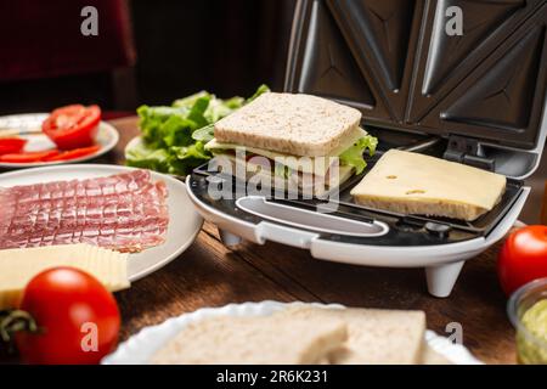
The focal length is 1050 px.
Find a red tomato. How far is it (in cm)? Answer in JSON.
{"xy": [68, 319], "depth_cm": 66.8}
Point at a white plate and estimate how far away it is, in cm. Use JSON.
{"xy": [172, 327], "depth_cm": 69.5}
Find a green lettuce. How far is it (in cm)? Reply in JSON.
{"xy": [180, 131], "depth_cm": 101.7}
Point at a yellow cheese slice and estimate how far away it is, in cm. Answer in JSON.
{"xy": [294, 159], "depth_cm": 79.8}
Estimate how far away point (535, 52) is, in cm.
83.0
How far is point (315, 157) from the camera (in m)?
0.797
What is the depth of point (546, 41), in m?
0.822
